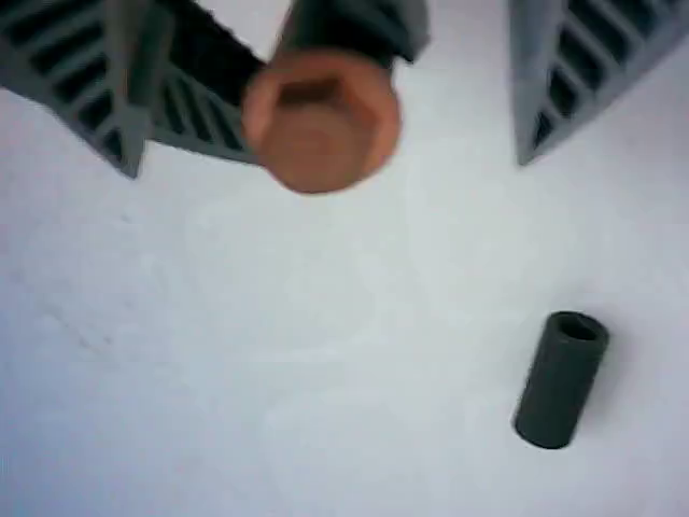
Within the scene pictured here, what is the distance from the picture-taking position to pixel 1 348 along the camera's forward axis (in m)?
0.241

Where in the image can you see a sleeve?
(560, 377)
